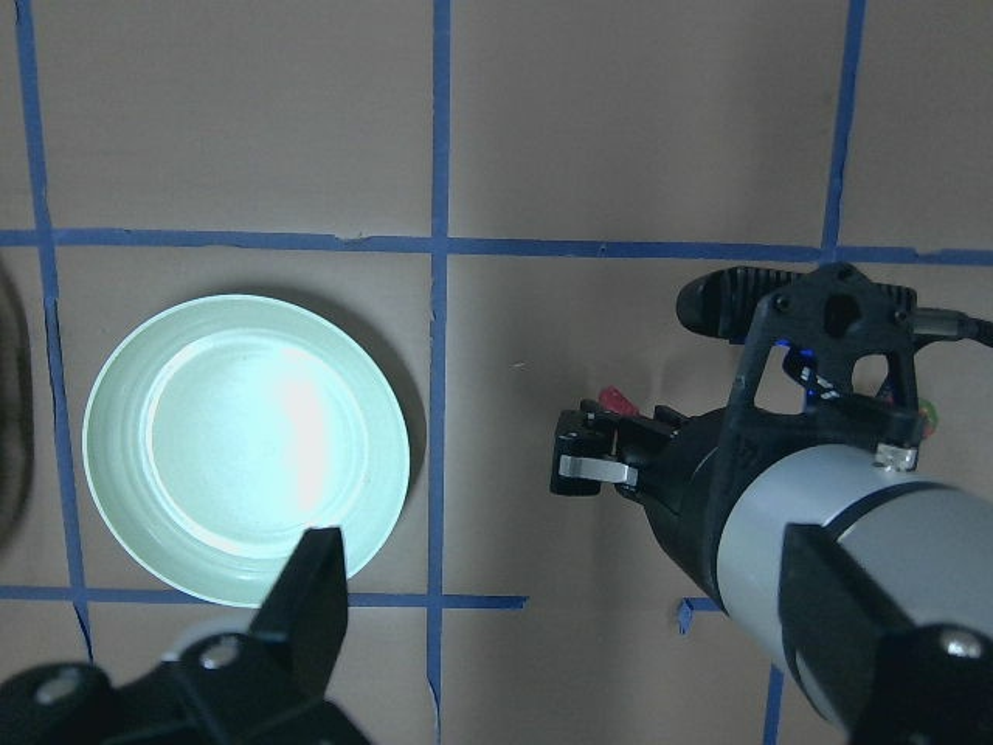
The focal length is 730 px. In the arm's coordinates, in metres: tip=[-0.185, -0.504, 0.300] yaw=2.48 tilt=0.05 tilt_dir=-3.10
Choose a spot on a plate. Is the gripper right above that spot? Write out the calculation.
Plate: pixel (242, 427)
Spot straight below the gripper: (521, 348)
Gap right in the picture ≈ -0.175 m
Gap up in the picture ≈ -0.047 m
Picture right, in the arm's axes = (cos(yaw), sin(yaw)) = (cos(2.48), sin(2.48)) = (-0.789, 0.614)
Picture up, in the arm's axes = (-sin(yaw), cos(yaw)) = (-0.614, -0.789)
Move = gap right · picture right + gap up · picture up = -0.175 · (-0.789, 0.614) + (-0.047) · (-0.614, -0.789) = (0.167, -0.070) m
Target = tip + move = (-0.185, -0.504) + (0.167, -0.070) = (-0.018, -0.574) m
Length of the move = √(0.167² + (-0.070)²) = 0.181 m
Lined up (within 0.02 m)? 0.181 ≥ 0.02, so no
